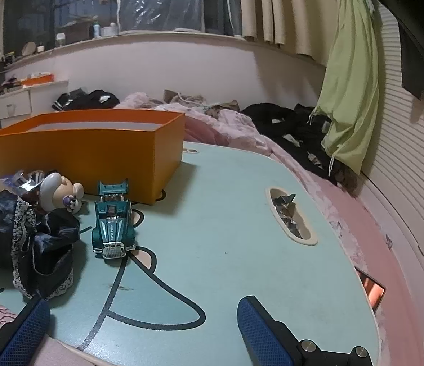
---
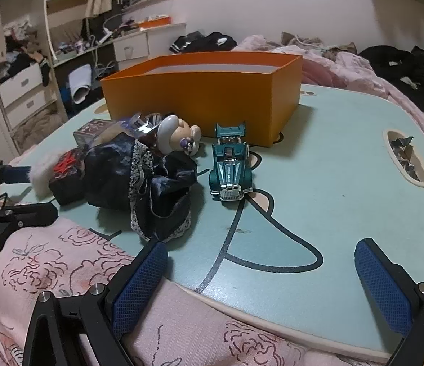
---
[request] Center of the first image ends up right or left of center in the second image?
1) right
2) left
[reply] 1
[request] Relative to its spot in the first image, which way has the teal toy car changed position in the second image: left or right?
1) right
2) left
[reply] 1
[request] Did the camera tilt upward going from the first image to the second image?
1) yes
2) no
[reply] 2
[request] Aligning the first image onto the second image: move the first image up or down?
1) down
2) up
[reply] 2
